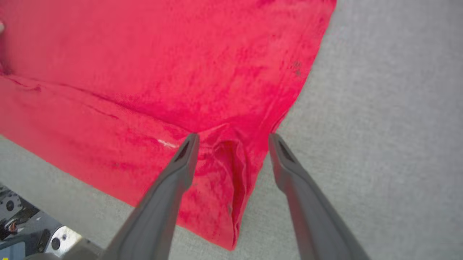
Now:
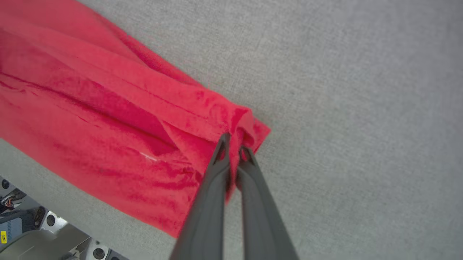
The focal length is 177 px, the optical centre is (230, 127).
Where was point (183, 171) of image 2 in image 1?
[204, 157]
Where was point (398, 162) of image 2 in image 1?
[428, 132]
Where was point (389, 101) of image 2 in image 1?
[407, 72]
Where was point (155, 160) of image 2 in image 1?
[174, 147]
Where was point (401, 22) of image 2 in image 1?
out of view
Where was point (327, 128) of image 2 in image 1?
[350, 102]
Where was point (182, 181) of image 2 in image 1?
[204, 168]
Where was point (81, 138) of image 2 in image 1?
[95, 134]
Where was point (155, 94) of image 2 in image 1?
[172, 82]
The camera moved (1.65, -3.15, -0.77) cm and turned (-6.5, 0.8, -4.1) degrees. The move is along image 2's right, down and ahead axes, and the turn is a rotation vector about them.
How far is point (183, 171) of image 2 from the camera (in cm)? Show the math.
Match in image 1: (204, 157)
Lens distortion: small
Corrected for the turn = (204, 157) rotated by (6.5, -0.8, 4.1) degrees = (200, 135)
Shift in y = 135 - 171 = -36 px
Pixels from centre = 135 - 127 = 8 px
Depth = (focal length × move down - pixels from centre × move ahead) / shift = (177 × (-3.15) - 8 × (-0.77)) / (-36) = (-557.55 - (-6.16)) / (-36) = -551.39 / (-36) = 15.3 cm
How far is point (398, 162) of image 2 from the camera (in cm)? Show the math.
Match in image 1: (428, 132)
Lens distortion: too large to triangulate
Depth by eye ≈ 15.3 cm
